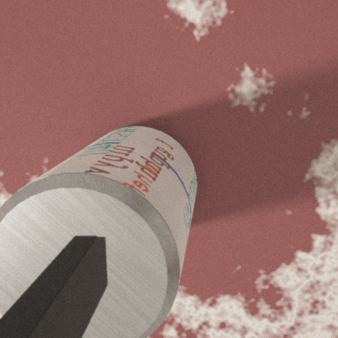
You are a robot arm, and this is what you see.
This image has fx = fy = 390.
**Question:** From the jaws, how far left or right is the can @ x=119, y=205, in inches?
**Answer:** 1.9 in left

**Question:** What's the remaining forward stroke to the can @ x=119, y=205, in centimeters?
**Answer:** 3.1 cm

